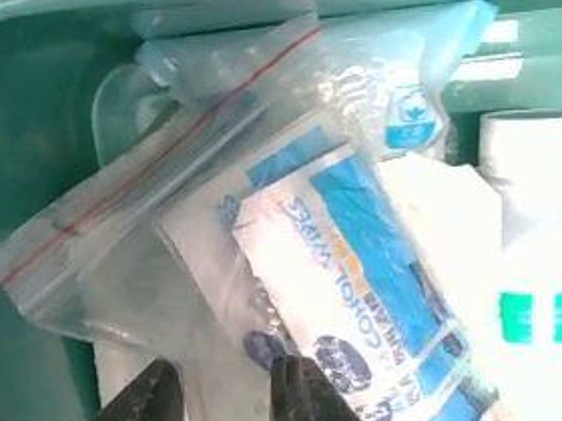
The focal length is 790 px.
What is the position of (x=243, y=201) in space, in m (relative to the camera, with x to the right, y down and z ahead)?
(-0.008, -0.002, 0.164)

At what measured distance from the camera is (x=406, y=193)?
203 mm

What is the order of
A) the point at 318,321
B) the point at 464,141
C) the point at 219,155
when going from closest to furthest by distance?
the point at 318,321 < the point at 219,155 < the point at 464,141

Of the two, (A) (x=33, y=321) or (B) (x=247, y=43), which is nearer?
(A) (x=33, y=321)

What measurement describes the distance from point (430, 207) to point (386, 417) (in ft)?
0.215

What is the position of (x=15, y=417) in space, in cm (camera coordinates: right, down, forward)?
(-4.9, 3.8, 14.2)

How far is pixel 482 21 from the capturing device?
0.194 meters

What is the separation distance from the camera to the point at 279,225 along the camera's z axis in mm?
160

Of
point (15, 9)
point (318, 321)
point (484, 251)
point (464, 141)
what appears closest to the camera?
point (15, 9)

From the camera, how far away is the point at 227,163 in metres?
0.176

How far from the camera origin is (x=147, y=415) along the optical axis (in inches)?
4.64

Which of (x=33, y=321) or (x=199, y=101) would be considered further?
(x=199, y=101)

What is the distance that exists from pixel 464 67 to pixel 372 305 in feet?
0.348

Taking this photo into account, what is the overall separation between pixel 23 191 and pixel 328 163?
6.4 cm

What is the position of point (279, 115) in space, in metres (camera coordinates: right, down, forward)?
(0.000, -0.022, 0.187)

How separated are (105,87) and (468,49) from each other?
0.103 meters

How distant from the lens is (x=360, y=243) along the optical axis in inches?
6.43

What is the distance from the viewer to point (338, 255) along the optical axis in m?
0.160

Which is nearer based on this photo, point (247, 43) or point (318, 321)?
point (318, 321)

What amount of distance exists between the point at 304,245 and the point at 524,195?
0.078m

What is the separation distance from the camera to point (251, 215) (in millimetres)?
162

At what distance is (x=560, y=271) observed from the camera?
206mm

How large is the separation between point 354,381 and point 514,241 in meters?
0.075
